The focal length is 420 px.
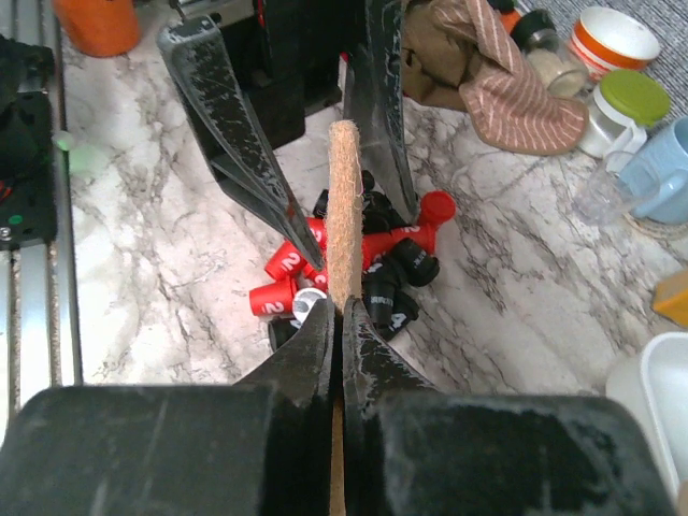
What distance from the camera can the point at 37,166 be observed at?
414mm

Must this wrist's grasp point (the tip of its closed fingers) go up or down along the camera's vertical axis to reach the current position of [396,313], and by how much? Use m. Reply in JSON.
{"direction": "down", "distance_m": 0.029}

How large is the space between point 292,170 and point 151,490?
1.521 feet

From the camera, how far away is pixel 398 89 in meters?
0.202

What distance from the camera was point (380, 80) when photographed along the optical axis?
0.196 meters

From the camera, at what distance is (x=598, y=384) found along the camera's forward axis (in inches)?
15.85

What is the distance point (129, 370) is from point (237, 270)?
126 millimetres

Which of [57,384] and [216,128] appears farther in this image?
[57,384]

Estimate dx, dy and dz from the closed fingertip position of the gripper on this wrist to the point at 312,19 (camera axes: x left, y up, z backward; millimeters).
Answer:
(9, 124, -35)

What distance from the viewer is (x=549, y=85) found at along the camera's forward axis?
1.857 ft

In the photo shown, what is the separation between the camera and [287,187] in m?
0.202

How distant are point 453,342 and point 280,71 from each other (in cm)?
29.5

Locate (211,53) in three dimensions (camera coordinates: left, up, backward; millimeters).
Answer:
(51, 78, -157)

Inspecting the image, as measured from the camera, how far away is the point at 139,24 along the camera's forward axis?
540 millimetres

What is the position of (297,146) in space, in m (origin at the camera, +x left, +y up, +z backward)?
(0.057, 0.133, -0.493)

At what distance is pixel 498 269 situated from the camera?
45.0cm

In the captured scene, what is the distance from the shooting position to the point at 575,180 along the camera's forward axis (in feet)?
1.746

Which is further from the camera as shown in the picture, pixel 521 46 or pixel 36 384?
pixel 521 46

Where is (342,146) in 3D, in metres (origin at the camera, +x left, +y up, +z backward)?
(0.001, 0.040, -0.149)

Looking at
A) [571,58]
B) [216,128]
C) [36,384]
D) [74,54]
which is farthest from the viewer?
[571,58]

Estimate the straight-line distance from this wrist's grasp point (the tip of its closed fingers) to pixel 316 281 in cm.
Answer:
24.1

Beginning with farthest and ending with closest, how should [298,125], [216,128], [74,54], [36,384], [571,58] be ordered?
[571,58], [74,54], [36,384], [298,125], [216,128]

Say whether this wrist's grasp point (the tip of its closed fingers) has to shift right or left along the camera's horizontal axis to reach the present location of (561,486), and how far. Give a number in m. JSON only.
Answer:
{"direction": "right", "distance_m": 0.021}

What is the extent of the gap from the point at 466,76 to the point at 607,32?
0.245 meters

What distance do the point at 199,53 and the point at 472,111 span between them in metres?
0.459

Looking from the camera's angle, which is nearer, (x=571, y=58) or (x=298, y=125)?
(x=298, y=125)

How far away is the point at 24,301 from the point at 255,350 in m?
0.207
